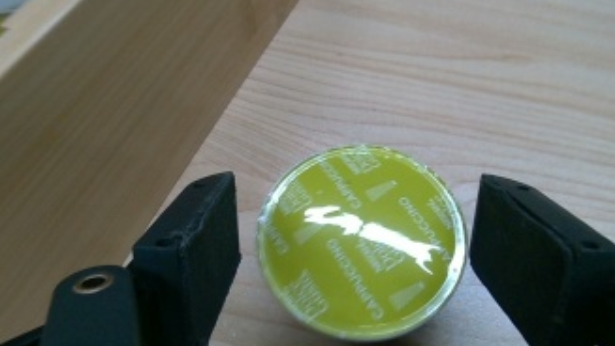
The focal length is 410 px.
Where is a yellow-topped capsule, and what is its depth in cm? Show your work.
Position in the image: (362, 241)
Edges: (271, 289), (454, 197)
Size in pixels = √((454 − 271)² + (289 − 197)²) = 205 px
True size ≈ 5.3 cm
Distance = focal length × true size ÷ size in pixels = 410 × 5.3 ÷ 205 = 10.6 cm
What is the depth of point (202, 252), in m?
0.08
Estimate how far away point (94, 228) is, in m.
0.12
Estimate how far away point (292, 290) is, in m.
0.10
